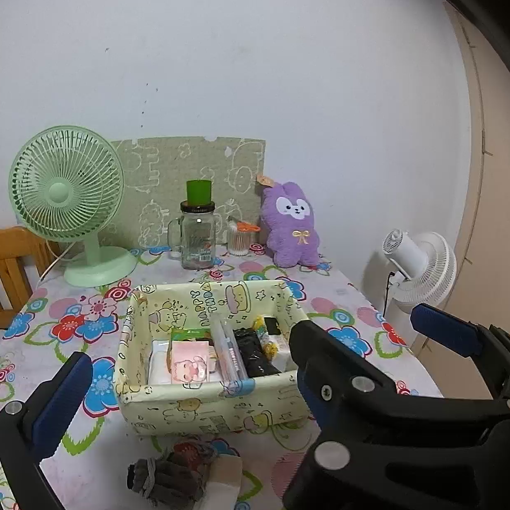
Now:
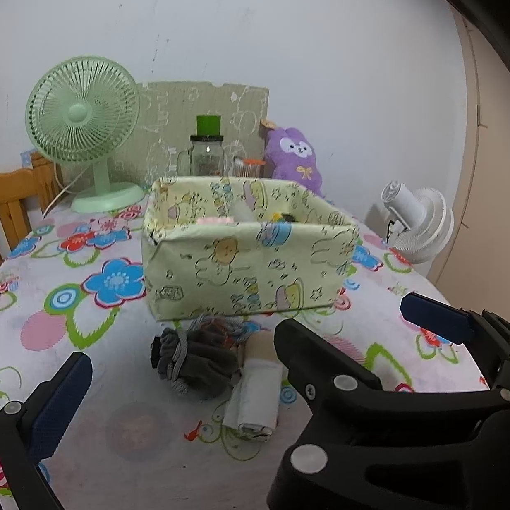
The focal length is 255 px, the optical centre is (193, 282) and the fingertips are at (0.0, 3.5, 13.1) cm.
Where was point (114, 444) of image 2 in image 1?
out of view
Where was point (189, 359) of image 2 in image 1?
[157, 488]
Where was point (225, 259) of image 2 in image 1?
[190, 408]
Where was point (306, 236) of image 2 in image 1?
[271, 387]
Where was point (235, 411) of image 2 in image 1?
out of view
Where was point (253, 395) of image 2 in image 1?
out of view
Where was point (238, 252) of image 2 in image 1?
[202, 404]
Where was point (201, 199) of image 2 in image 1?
[182, 307]
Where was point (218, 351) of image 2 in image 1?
[181, 482]
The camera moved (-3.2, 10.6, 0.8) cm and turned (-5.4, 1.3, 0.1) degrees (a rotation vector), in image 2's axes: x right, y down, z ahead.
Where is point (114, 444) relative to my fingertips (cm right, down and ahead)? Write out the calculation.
In image 1: out of view, so can't triangulate
Depth by eye ≈ 14.4 cm
Right of the camera ≈ -5.4 cm
Down from the camera ≈ 11.1 cm
From the fingertips = (right, down, depth) − fingertips = (-5.4, 11.1, 14.4) − (0.0, 3.5, 13.1) = (-5.4, 7.6, 1.3) cm
Would closing now pinch that exact spot? no
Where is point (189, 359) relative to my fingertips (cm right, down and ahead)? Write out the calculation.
In image 1: (157, 488)
Lens distortion: too large to triangulate
Depth by eye ≈ 16.8 cm
Right of the camera = (x − centre x) × depth ÷ focal length = (189 − 193) × 16.8 ÷ 255 = -0.3 cm
Down from the camera = (y − centre y) × depth ÷ focal length = (359 − 282) × 16.8 ÷ 255 = 5.1 cm
From the fingertips = (right, down, depth) − fingertips = (-0.3, 5.1, 16.8) − (0.0, 3.5, 13.1) = (-0.3, 1.6, 3.7) cm
Would closing now pinch that exact spot? no
